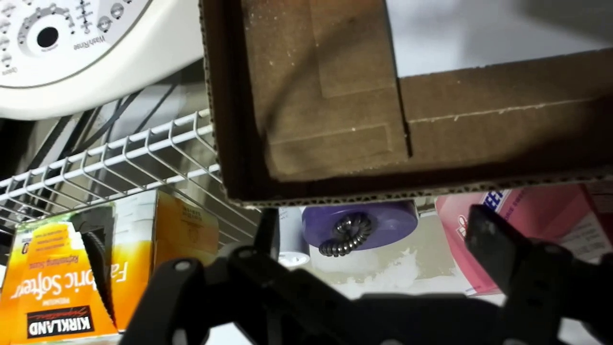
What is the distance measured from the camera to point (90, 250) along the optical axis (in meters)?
0.316

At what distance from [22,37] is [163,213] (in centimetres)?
32.5

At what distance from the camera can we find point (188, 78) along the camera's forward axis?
32.20 inches

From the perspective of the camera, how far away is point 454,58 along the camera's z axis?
16.4cm

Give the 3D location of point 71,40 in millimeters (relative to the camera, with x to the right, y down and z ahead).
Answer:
(-288, -164, 427)

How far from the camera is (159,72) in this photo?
450mm

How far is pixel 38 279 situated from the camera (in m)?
0.322

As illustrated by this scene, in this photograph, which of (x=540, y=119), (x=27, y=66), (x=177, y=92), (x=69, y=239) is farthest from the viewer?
(x=177, y=92)

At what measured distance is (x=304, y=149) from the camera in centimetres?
16.3

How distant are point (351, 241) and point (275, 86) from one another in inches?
5.39

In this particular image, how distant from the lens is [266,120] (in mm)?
166

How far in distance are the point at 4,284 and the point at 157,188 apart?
0.178 meters

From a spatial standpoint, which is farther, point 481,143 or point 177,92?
point 177,92

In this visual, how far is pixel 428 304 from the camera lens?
3.66 inches

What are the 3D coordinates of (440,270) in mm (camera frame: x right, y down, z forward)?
(182, 132, 488)

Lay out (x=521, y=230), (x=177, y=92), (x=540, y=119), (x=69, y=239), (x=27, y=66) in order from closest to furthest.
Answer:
(x=540, y=119) < (x=521, y=230) < (x=69, y=239) < (x=27, y=66) < (x=177, y=92)

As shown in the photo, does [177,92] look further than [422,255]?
Yes

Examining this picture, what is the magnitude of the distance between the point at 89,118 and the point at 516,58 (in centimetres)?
89.8

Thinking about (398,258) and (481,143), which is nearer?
(481,143)

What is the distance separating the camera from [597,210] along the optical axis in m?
0.235

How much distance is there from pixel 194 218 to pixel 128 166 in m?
0.084

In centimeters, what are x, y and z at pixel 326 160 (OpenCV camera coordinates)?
(0.8, -0.7, 16.1)

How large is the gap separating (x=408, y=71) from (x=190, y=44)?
0.356m
